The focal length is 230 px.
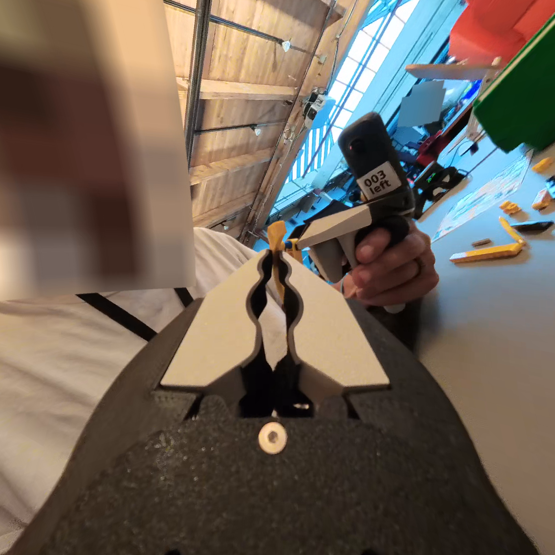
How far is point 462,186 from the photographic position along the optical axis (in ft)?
1.605

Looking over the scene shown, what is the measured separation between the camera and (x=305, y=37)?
12.415ft

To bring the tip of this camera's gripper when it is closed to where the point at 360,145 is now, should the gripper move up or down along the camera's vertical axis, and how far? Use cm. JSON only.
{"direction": "up", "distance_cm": 12.1}

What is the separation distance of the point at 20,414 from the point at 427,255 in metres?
0.395

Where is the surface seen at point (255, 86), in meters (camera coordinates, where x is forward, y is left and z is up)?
(3.628, 0.345, 2.975)

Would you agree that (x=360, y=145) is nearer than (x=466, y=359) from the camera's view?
No

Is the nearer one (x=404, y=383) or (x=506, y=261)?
(x=404, y=383)

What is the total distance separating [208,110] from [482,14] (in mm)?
3520

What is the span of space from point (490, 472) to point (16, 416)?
0.347 metres

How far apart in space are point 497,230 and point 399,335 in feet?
0.538

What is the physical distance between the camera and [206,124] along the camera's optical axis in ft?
11.250

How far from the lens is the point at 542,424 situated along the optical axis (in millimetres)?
105

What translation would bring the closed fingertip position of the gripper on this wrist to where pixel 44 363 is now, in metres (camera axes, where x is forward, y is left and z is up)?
(0.079, 0.231, -0.101)

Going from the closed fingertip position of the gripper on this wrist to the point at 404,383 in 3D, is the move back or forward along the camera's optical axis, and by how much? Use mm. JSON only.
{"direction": "back", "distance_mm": 88}

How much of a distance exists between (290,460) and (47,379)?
0.966 feet

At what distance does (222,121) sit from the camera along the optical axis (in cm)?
364.4

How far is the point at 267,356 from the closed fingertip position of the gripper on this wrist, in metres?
0.230

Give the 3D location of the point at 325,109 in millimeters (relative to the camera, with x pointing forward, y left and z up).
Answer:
(4274, -873, 3075)

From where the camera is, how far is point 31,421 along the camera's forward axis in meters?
0.208

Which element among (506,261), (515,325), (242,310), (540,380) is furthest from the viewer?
(506,261)

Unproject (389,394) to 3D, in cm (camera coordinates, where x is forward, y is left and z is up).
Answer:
(6.2, -3.0, -3.1)

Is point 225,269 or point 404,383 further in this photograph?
point 225,269

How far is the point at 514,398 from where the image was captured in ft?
0.400

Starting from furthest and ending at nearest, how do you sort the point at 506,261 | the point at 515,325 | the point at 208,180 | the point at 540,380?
the point at 208,180, the point at 506,261, the point at 515,325, the point at 540,380

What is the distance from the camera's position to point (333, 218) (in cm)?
17.0

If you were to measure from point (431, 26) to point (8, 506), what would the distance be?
738.1 cm

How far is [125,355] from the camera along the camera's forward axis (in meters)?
0.261
